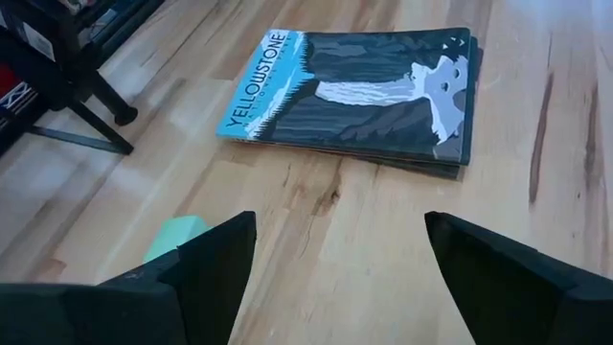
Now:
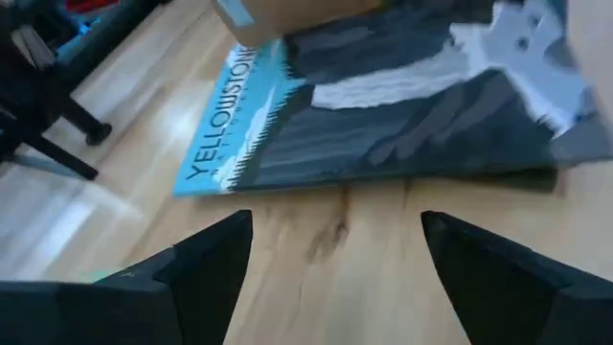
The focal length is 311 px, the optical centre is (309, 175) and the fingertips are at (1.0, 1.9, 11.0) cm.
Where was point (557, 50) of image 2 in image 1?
[459, 96]
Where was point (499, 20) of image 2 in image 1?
[439, 68]
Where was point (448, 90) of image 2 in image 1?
[396, 105]
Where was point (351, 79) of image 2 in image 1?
[343, 82]
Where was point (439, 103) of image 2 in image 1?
[388, 111]
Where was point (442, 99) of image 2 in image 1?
[391, 109]
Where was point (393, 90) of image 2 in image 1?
[365, 97]
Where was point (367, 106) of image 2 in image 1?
[347, 104]
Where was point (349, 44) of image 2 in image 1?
[348, 56]
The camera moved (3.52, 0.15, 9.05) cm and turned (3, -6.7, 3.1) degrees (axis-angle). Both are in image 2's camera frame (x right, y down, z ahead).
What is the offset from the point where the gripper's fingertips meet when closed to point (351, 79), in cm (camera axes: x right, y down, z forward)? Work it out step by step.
Same point in image 1: (343, 82)
Lens distortion: small
Corrected for the turn = (343, 82) rotated by (-3, 6.7, -3.1) degrees = (375, 95)
Disparity in x = 375 - 351 = 24 px
Pixels from centre = 375 - 309 = 66 px
Depth = (focal length * move right - pixels from centre * move ahead) / disparity = (311 * 3.52 - 66 * 9.05) / 24 = (1094.72 - 597.3) / 24 = 497.42 / 24 = 20.7 cm
Right of the camera = (x - centre x) * depth / focal length = (351 - 309) * 20.7 / 311 = 2.8 cm
Down from the camera = (y - centre y) * depth / focal length = (79 - 175) * 20.7 / 311 = -6.4 cm
From the fingertips = (right, down, depth) - fingertips = (2.8, -6.4, 20.7) - (1.0, 1.9, 11.0) = (1.8, -8.3, 9.7) cm
Between the fingers? no
